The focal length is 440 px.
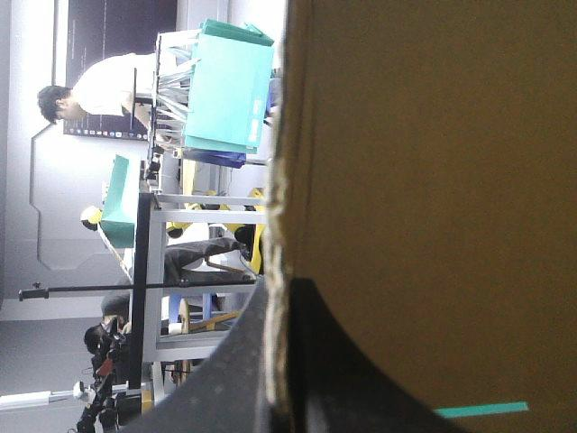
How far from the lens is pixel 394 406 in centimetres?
6.4

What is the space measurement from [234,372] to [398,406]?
26mm

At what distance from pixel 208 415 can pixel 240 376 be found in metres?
0.012

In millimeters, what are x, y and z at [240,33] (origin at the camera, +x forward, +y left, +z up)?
(2805, 280, 1006)

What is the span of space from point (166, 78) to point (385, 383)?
124.25 inches

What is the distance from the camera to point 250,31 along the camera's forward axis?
2.817m

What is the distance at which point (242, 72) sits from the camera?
2895 millimetres

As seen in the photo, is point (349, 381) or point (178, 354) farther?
point (178, 354)

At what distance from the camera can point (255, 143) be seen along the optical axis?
10.245 ft

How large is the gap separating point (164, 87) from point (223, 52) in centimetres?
51.5

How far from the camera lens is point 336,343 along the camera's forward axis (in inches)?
3.33

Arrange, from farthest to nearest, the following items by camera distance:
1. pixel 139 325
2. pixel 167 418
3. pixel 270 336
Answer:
pixel 139 325 → pixel 270 336 → pixel 167 418

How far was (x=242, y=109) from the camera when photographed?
3023mm

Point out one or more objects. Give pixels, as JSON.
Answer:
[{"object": "box", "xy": [433, 180]}]

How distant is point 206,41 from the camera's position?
109.29 inches

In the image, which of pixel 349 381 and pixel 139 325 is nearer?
pixel 349 381

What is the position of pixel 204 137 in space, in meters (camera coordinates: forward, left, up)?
(3.076, 0.557, 0.391)

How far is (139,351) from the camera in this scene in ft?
8.811
